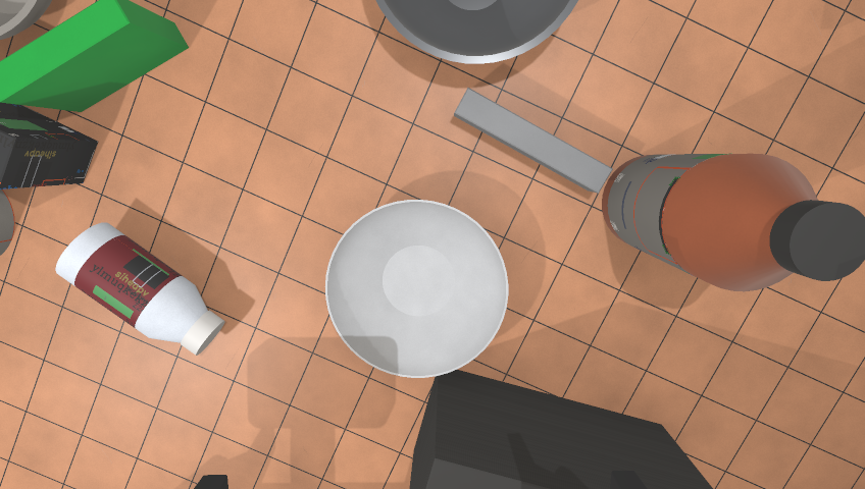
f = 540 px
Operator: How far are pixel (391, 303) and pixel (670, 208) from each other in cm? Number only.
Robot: 20.8
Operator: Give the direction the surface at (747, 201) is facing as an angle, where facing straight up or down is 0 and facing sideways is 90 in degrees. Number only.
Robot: 61
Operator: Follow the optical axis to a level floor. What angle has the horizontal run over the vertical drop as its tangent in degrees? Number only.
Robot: 9
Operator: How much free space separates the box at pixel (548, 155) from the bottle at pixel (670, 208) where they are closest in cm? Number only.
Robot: 0.9
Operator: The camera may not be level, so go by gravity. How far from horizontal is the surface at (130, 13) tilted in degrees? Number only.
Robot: 89
